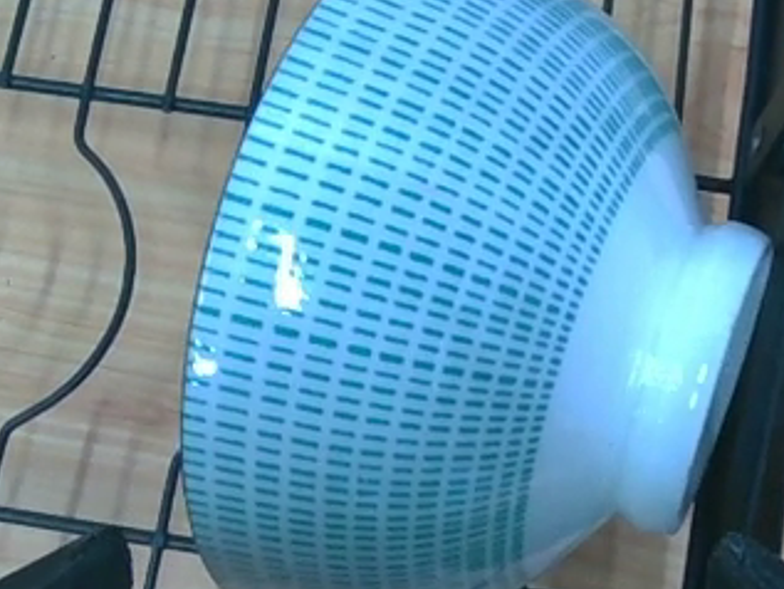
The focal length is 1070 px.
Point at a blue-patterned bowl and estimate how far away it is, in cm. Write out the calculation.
Pixel: (466, 347)
Edges: (216, 222), (730, 387)
Size in the image = √((730 - 216)² + (387 - 222)²) = 540 px
Physical size ≈ 6.9 cm
Distance = focal length · physical size / size in the image = 1070 · 6.9 / 540 = 13.7 cm
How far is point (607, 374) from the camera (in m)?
0.137
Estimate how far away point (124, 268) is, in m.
0.241
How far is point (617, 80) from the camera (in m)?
0.142
